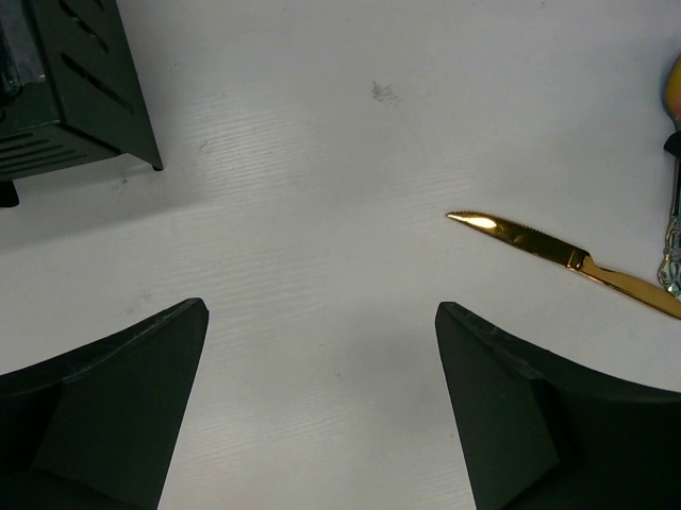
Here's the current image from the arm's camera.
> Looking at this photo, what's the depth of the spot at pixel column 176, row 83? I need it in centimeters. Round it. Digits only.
29
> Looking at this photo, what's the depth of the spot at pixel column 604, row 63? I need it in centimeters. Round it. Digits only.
31
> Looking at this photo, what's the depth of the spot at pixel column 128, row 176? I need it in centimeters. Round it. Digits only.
29
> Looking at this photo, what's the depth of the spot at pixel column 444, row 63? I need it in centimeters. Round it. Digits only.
30
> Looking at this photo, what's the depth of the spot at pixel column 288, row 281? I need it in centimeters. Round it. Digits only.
30
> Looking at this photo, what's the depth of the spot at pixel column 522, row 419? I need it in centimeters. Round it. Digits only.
8
